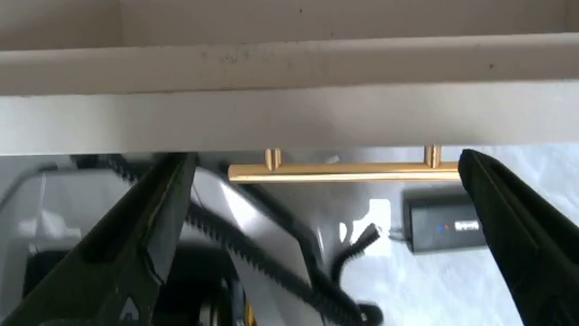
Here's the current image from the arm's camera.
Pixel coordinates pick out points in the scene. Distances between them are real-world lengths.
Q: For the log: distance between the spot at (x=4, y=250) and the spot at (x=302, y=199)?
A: 47.1 cm
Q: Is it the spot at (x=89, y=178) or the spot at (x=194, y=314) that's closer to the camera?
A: The spot at (x=89, y=178)
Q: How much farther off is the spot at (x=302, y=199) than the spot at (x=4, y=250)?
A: 22.3 cm
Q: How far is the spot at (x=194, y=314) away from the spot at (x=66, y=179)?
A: 26.4 cm
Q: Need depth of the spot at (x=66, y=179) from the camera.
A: 46.0 cm
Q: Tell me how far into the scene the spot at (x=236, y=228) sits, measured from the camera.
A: 45.3 cm
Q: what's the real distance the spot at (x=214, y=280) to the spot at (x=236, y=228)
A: 9.9 cm
